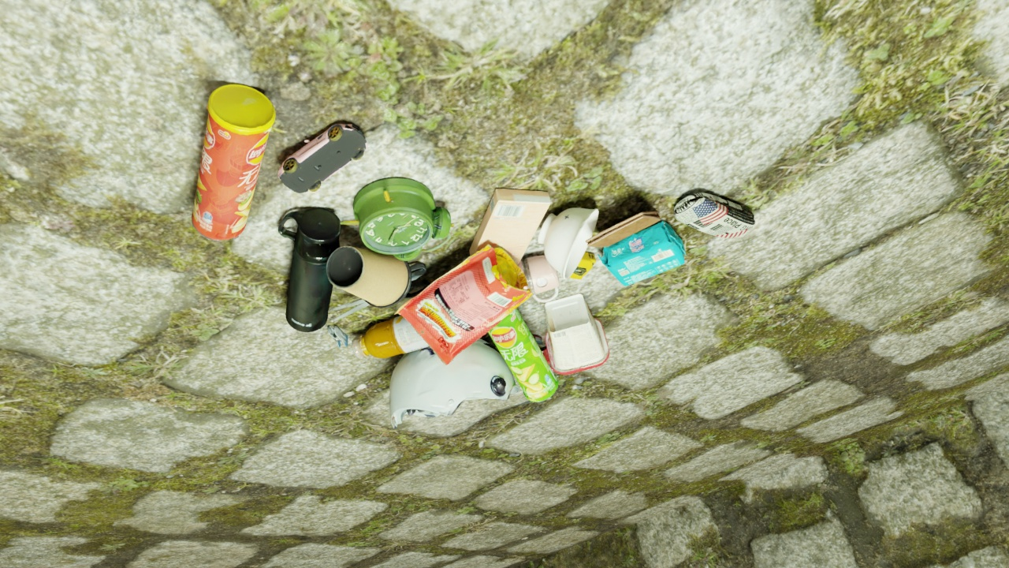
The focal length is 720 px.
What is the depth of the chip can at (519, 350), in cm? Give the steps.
Edges: (502, 319), (548, 399)
Actual size across the line of sight: about 16.9 cm
Size in the image = sqrt((548 - 502)^2 + (399 - 319)^2) = 92 px
Distance from the camera = focal length * actual size / size in the image = 720 * 16.9 / 92 = 132.3 cm
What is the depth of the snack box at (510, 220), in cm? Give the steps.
Edges: (546, 191), (515, 261)
Actual size across the line of sight: about 11.8 cm
Size in the image = sqrt((546 - 515)^2 + (261 - 191)^2) = 77 px
Distance from the camera = focal length * actual size / size in the image = 720 * 11.8 / 77 = 110.3 cm
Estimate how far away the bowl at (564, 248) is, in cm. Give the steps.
Edges: (585, 208), (560, 277)
Actual size across the line of sight: about 11.4 cm
Size in the image = sqrt((585 - 560)^2 + (277 - 208)^2) = 73 px
Distance from the camera = focal length * actual size / size in the image = 720 * 11.4 / 73 = 112.4 cm
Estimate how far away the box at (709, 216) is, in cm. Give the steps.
Edges: (677, 200), (751, 228)
Actual size across the line of sight: about 12.9 cm
Size in the image = sqrt((751 - 677)^2 + (228 - 200)^2) = 79 px
Distance from the camera = focal length * actual size / size in the image = 720 * 12.9 / 79 = 117.6 cm
